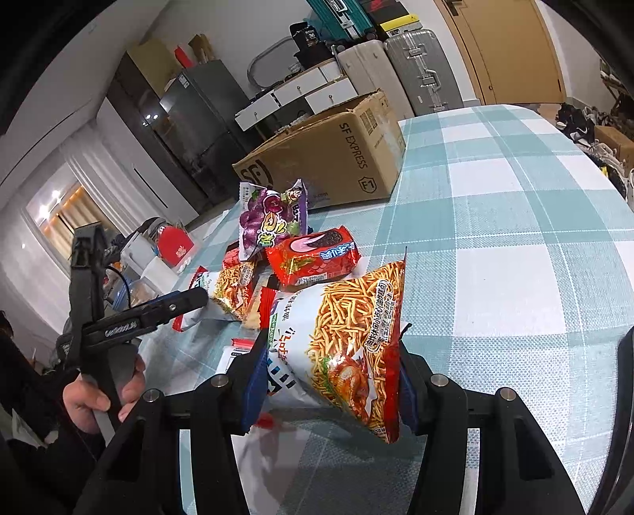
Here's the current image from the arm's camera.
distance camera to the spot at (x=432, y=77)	102.1 cm
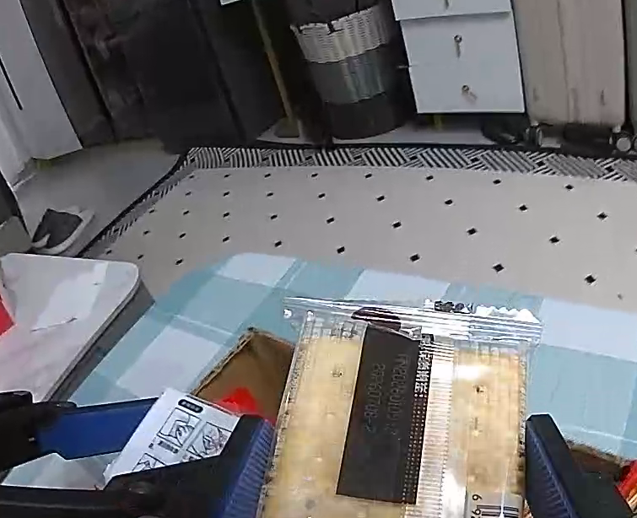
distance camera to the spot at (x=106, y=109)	235.9 cm
